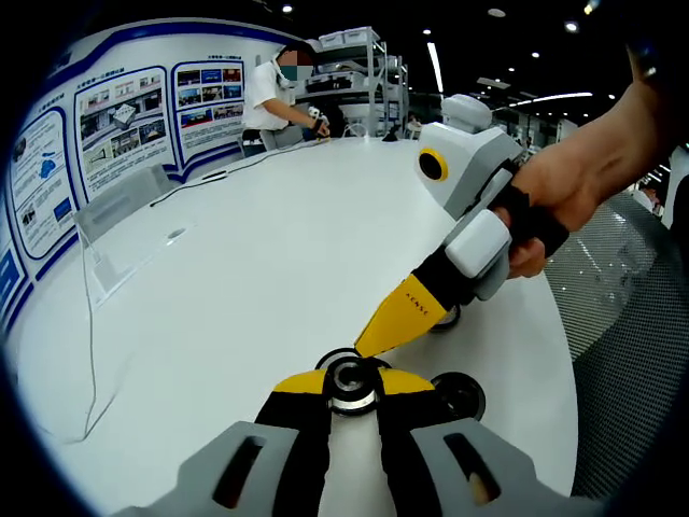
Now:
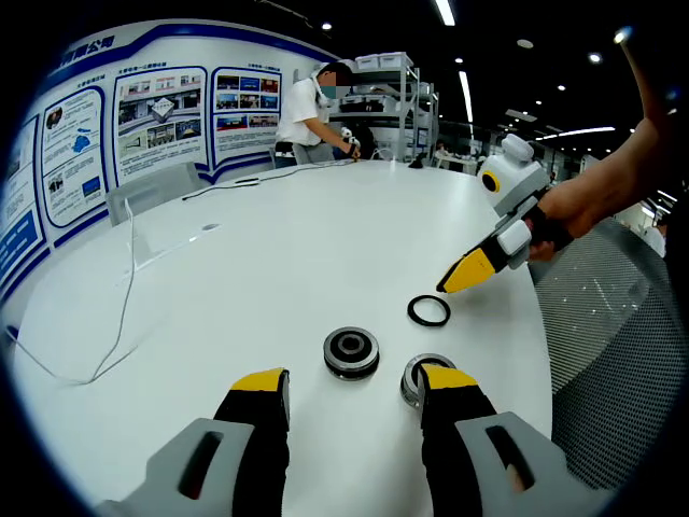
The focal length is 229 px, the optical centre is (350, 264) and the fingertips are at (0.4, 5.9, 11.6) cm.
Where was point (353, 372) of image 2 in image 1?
[357, 411]
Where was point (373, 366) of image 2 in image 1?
[377, 399]
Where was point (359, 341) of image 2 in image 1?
[358, 372]
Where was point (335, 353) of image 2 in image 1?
[333, 390]
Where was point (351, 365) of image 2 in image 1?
[353, 405]
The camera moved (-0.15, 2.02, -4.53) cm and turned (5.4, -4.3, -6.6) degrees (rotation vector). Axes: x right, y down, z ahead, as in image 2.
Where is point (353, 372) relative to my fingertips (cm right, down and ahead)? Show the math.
In image 1: (357, 411)
Lens distortion: too large to triangulate
Depth ≈ 15.4 cm
Right of the camera ≈ 0.2 cm
Down from the camera ≈ 7.8 cm
Offset = (right, down, depth) - fingertips = (0.2, 7.8, 15.4) - (0.4, 5.9, 11.6) = (-0.2, 1.9, 3.8) cm
Is that point where the fingertips would close? no
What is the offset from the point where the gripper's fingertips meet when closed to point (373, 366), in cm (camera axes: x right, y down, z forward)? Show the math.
In image 1: (377, 399)
Lens distortion: too large to triangulate
Depth ≈ 16.0 cm
Right of the camera ≈ 1.7 cm
Down from the camera ≈ 7.7 cm
Offset = (right, down, depth) - fingertips = (1.7, 7.7, 16.0) - (0.4, 5.9, 11.6) = (1.3, 1.8, 4.4) cm
Is that point where the fingertips would close? no
